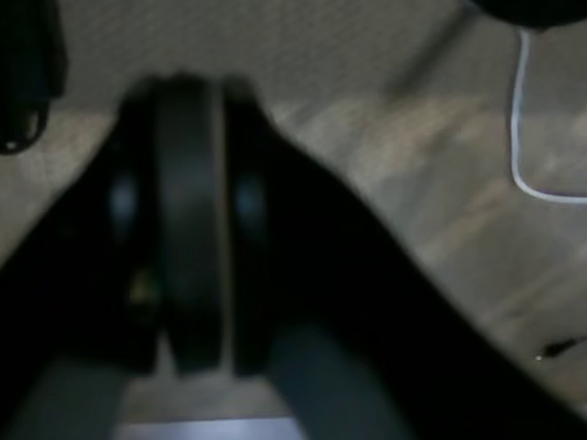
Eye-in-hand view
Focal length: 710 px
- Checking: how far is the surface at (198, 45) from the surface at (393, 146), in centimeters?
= 24.4
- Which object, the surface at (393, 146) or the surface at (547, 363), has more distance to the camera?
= surface at (547, 363)
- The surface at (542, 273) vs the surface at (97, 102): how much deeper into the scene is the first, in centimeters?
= 30.0
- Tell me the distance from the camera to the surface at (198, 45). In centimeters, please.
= 63.9
